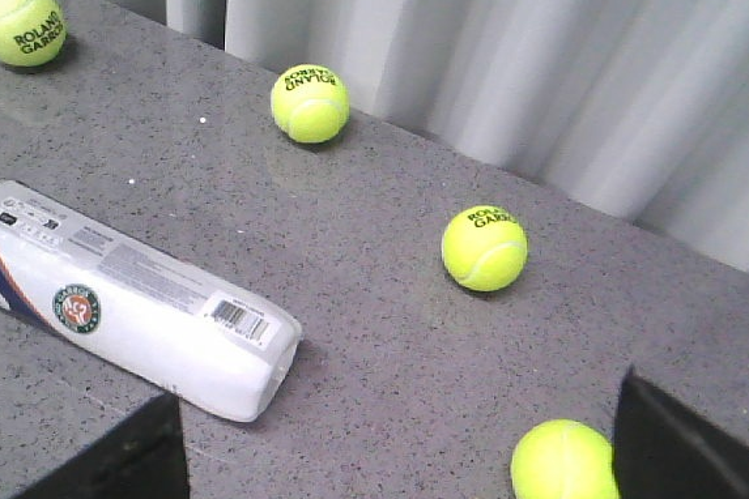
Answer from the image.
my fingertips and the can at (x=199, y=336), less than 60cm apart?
yes
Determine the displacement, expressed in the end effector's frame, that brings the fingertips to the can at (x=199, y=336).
left 11.3cm, down 10.2cm, forward 23.2cm
